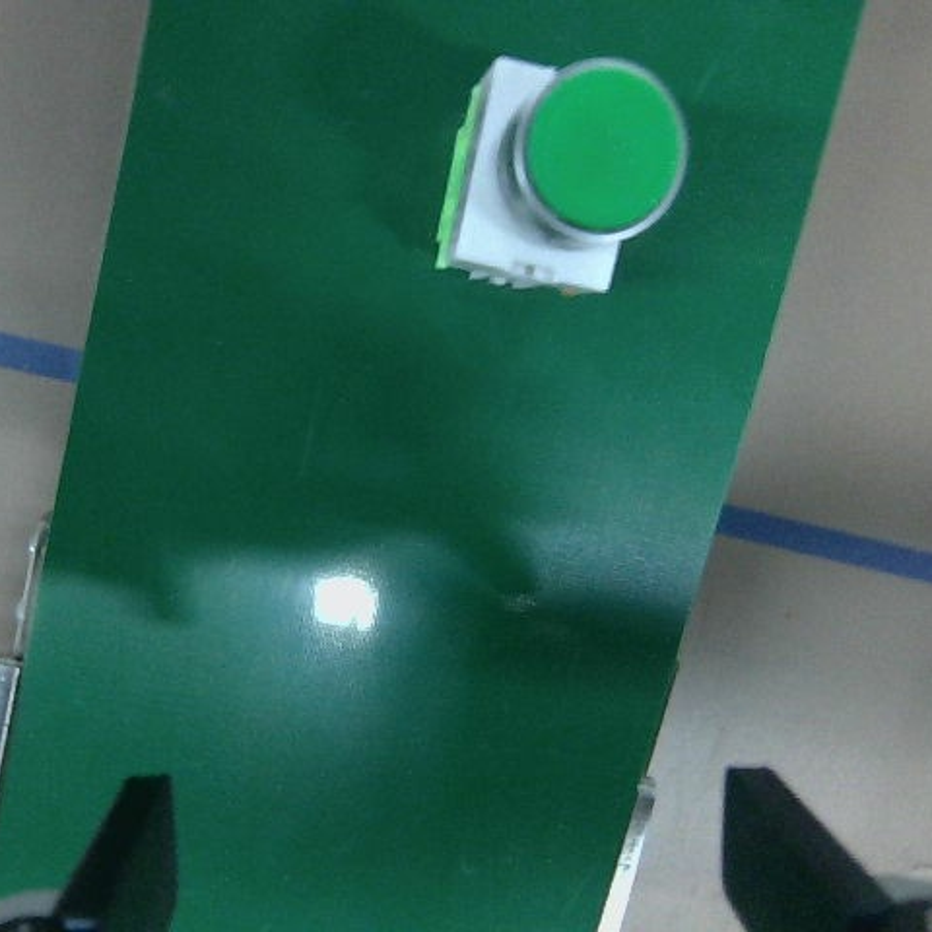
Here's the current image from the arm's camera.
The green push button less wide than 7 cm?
Yes.
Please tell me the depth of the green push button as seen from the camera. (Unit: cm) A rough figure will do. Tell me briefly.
15 cm or so.
